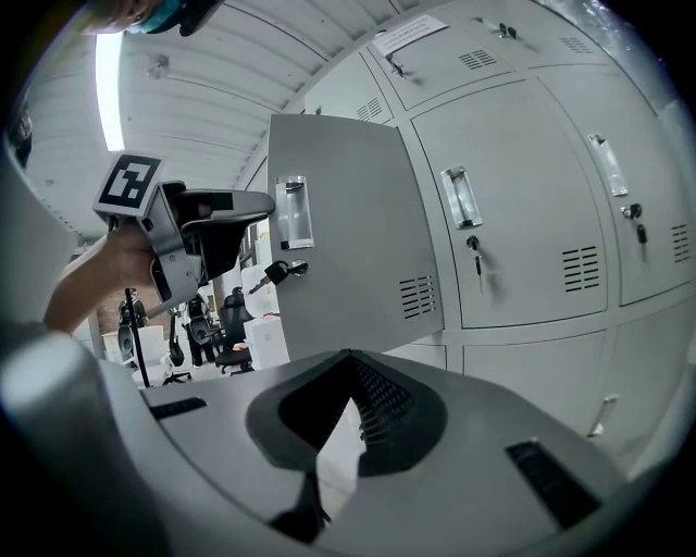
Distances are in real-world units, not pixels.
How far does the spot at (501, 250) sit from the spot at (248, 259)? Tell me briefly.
Somewhere around 384.9 centimetres.

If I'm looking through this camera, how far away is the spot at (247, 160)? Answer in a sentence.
It's roughly 185.1 centimetres from the lens.

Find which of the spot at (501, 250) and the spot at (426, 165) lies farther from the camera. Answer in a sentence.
The spot at (426, 165) is farther.

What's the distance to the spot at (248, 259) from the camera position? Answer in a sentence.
It's 317.6 centimetres away.

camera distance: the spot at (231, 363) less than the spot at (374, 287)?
no

